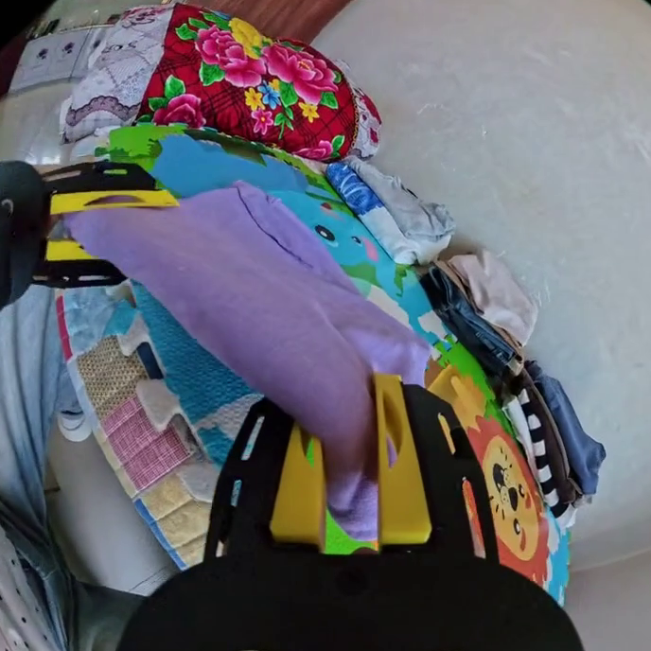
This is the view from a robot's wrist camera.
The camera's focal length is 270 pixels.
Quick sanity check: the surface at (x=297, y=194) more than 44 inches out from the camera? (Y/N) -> N
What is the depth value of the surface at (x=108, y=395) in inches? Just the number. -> 8.7
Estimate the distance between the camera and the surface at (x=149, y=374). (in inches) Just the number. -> 9.1
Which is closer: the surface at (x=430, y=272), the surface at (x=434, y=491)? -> surface at (x=434, y=491)
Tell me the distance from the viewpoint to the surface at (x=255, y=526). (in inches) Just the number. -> 2.1
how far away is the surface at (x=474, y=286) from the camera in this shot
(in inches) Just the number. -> 25.4
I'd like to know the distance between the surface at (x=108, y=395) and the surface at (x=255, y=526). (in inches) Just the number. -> 10.6
